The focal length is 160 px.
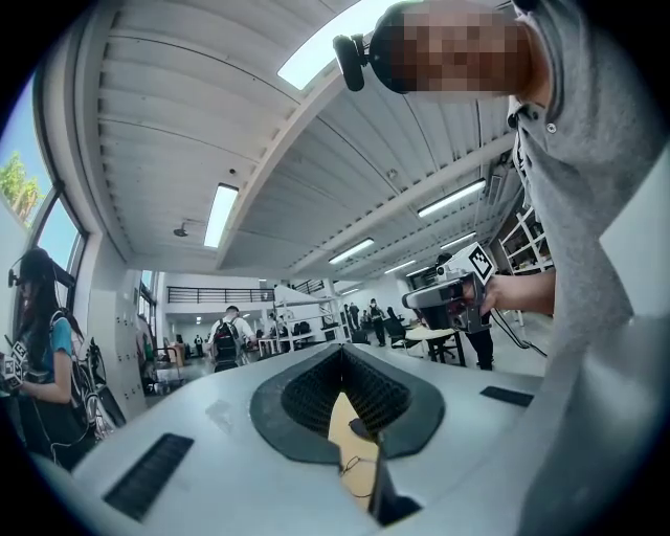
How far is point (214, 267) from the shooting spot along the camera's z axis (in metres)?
2.77

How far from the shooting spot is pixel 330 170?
1686mm

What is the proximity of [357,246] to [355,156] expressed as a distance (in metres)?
1.77

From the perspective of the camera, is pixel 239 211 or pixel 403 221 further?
pixel 403 221

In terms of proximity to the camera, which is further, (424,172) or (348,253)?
(348,253)

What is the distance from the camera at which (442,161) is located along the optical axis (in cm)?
174.4

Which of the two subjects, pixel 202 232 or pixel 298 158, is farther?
pixel 202 232

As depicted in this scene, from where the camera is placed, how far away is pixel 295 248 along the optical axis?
3.30m

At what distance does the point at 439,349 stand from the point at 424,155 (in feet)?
9.24

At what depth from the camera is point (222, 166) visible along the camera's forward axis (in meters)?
1.23

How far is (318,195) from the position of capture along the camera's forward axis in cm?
204.1

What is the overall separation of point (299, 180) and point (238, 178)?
70.7 centimetres

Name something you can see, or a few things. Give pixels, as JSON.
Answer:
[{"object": "glasses", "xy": [358, 464]}]

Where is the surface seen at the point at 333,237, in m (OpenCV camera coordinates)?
(-0.091, -0.622, 3.221)

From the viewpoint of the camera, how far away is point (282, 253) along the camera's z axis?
3.37 meters

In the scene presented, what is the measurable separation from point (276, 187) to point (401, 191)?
1837mm

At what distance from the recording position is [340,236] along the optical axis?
3120 millimetres

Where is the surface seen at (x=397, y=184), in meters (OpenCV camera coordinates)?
(0.881, -1.225, 2.112)
